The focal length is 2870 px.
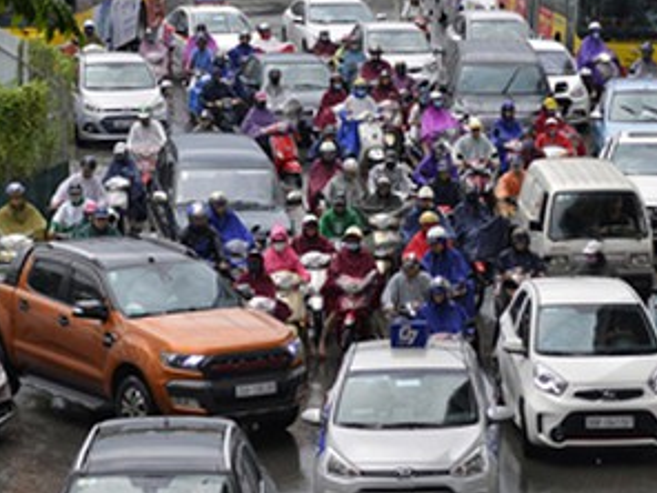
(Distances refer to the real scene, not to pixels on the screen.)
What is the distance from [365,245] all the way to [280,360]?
5124 millimetres

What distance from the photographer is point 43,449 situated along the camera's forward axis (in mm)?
26256

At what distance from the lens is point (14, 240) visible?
30.7 metres

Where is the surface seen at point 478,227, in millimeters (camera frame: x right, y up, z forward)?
(1579, 199, 30270)

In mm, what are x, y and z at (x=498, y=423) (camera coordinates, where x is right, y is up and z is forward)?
(1424, -1479, 24039)

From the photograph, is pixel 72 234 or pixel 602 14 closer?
pixel 72 234

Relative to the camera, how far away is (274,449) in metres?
26.1

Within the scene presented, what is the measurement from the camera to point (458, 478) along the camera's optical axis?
21.9 m

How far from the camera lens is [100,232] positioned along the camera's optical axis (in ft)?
98.9

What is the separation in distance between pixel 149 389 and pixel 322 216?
18.7 feet

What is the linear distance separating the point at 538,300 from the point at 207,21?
28.0 metres

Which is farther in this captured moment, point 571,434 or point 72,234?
point 72,234

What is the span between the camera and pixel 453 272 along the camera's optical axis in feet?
92.2

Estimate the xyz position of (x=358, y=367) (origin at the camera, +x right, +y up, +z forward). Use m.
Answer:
(0.24, -0.98, 23.26)

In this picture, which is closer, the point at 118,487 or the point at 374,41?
the point at 118,487

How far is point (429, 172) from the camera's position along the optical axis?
34735mm

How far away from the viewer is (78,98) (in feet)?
147

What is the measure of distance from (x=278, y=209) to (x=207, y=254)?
2764 millimetres

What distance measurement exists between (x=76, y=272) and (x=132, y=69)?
62.1 feet

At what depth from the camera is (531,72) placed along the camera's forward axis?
41.1 metres

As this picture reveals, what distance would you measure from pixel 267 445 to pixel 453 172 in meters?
9.07

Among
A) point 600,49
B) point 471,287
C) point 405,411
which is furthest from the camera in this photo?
point 600,49

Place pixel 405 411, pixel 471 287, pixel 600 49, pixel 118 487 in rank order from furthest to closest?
pixel 600 49
pixel 471 287
pixel 405 411
pixel 118 487
